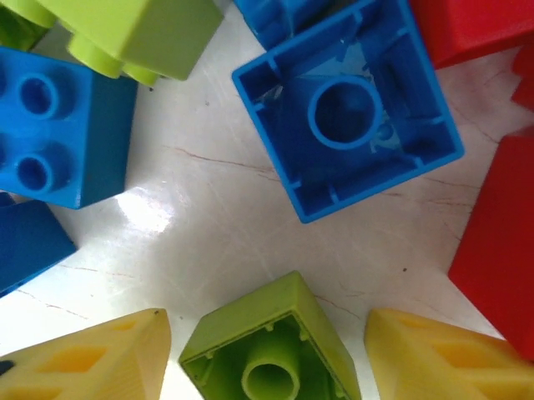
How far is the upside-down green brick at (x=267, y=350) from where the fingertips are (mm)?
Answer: Roughly 15 millimetres
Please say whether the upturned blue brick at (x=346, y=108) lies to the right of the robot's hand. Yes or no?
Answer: Yes
